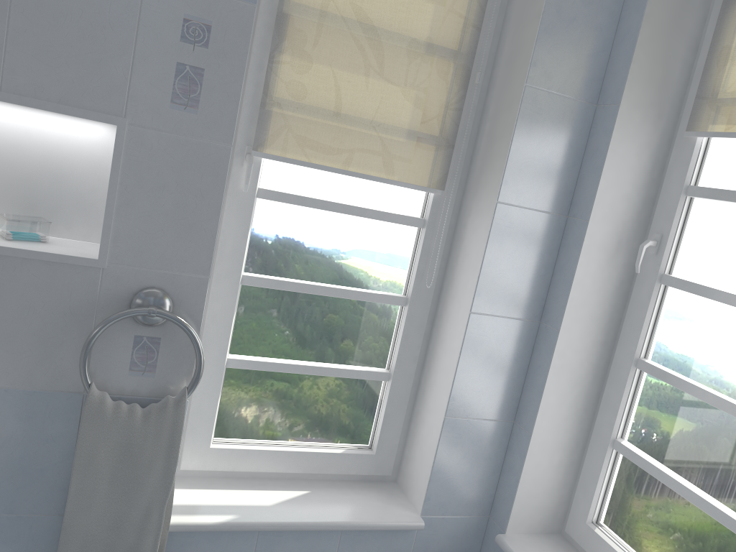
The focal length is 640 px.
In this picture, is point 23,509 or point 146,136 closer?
point 146,136

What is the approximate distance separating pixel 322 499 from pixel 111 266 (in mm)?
963

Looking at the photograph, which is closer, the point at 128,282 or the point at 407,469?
the point at 128,282

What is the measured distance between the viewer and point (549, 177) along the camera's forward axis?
1.87 m

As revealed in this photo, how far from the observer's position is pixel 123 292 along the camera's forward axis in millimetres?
1553

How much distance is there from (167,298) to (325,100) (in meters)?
0.69

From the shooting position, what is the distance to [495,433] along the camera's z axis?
2.02m

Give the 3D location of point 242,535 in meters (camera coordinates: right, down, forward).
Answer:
(-0.36, 0.74, 1.81)

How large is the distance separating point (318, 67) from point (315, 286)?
2.06ft

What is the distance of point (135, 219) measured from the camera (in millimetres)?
1524

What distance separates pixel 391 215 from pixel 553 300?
556 millimetres

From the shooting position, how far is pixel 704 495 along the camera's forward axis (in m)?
1.60

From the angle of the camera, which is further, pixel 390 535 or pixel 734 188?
pixel 390 535

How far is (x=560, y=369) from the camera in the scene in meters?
1.92

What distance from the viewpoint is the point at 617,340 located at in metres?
1.96

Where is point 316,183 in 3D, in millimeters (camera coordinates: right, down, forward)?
(-150, -269, 1858)

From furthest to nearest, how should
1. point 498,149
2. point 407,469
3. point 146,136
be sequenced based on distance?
point 407,469, point 498,149, point 146,136

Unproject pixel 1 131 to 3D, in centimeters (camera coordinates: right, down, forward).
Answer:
(-90, -35, 156)

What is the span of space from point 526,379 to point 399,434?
1.50ft

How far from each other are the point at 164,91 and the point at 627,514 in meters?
1.68

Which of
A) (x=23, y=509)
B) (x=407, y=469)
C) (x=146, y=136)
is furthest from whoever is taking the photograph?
(x=407, y=469)

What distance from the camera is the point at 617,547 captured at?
183 cm

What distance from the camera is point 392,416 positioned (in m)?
2.10
